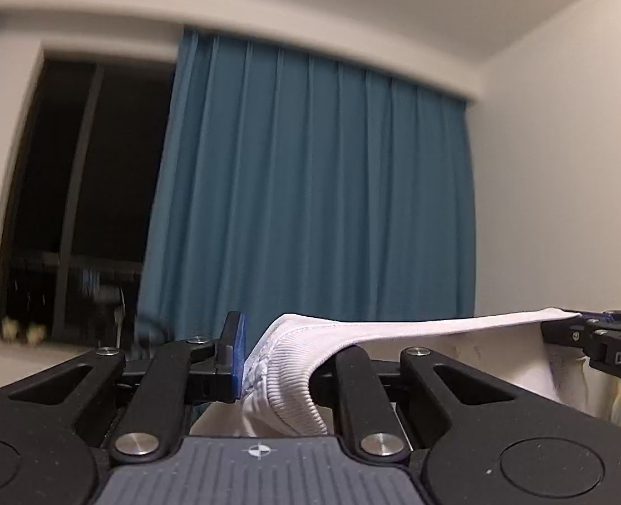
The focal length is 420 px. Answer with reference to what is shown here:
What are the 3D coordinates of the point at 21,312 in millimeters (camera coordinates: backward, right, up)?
(-1528, -1272, -292)

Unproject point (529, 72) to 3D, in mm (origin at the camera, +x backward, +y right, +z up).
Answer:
(-1805, 1167, 893)

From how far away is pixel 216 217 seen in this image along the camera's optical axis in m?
1.71

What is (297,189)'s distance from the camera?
6.105 ft

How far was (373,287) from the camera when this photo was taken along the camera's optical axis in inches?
75.71

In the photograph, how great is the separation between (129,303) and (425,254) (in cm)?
141.5

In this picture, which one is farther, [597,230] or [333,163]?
[333,163]

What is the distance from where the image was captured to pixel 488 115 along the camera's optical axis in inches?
83.52

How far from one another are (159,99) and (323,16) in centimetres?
91.6

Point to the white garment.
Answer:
(404, 333)

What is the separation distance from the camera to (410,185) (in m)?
2.08

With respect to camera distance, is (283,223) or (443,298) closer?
(283,223)

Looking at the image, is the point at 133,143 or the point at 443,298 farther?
the point at 443,298

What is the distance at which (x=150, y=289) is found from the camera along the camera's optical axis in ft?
4.96

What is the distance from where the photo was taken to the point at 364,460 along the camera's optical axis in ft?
0.20

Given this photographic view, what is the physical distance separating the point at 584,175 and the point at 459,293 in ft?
2.98

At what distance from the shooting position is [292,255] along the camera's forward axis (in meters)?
1.83

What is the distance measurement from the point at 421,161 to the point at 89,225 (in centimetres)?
166.9
